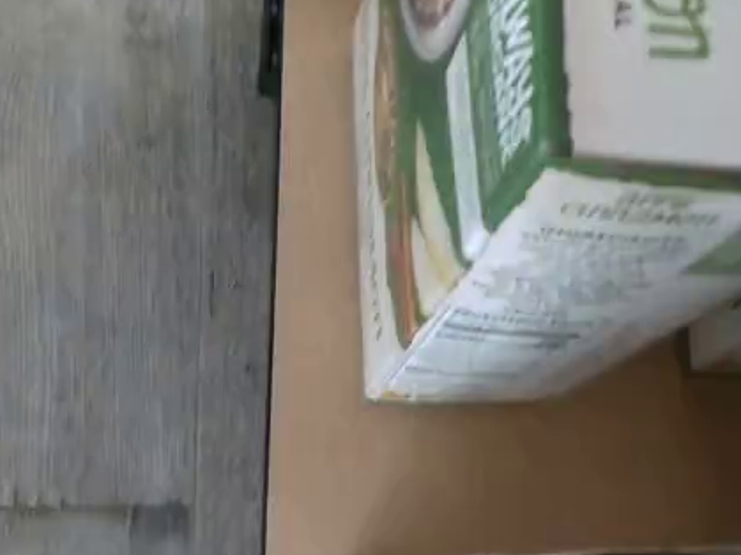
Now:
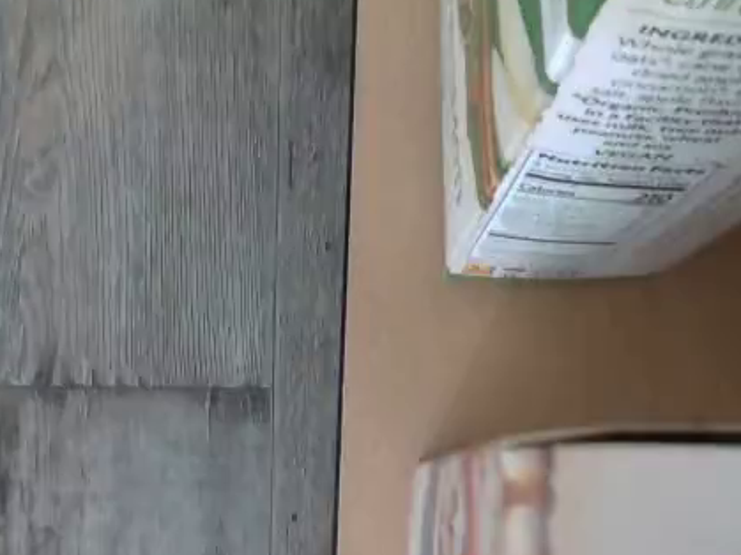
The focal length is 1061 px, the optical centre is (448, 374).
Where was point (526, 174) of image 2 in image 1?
[442, 324]
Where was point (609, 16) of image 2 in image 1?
[516, 220]
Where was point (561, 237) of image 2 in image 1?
[471, 371]
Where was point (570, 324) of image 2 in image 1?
[477, 444]
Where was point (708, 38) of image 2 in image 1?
[594, 236]
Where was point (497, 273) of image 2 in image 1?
[412, 398]
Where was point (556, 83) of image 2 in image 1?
[471, 261]
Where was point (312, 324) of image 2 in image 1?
[231, 443]
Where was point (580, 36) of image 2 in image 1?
[492, 230]
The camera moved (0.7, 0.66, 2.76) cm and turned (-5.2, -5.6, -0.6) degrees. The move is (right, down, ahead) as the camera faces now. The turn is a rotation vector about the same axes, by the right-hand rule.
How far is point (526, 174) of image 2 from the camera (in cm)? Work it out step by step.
Match in image 1: (442, 324)
Lens distortion: small
With the camera's turn undone = (442, 324) rotated by (5.2, 5.6, 0.6) degrees = (547, 227)
Shift in y = 227 - 174 = 53 px
Pixels from centre = 227 - 374 = -147 px
Depth = (focal length * move down - pixels from centre * move ahead) / shift = (1061 * 0.66 - (-147) * 2.76) / 53 = (700.26 - (-405.72)) / 53 = 1105.98 / 53 = 20.9 cm
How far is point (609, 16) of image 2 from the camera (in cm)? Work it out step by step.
Match in image 1: (516, 220)
Lens distortion: small
With the camera's turn undone = (516, 220) rotated by (5.2, 5.6, 0.6) degrees = (626, 119)
Shift in y = 119 - 16 = 103 px
Pixels from centre = 119 - 374 = -255 px
Depth = (focal length * move down - pixels from centre * move ahead) / shift = (1061 * 0.66 - (-255) * 2.76) / 103 = (700.26 - (-703.8)) / 103 = 1404.06 / 103 = 13.6 cm
